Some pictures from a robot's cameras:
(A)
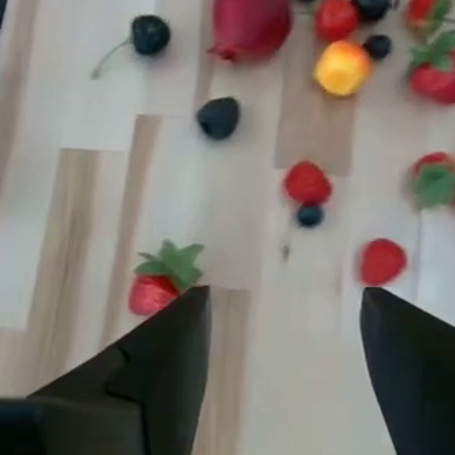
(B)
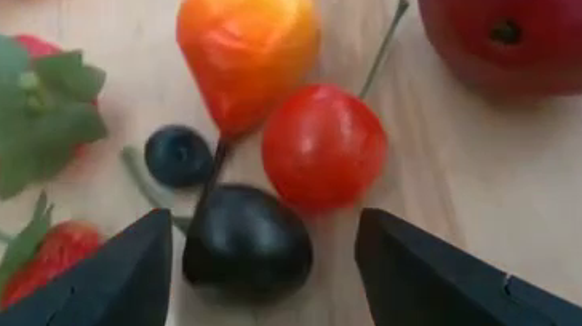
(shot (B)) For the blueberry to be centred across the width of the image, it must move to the right.
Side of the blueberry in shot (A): right.
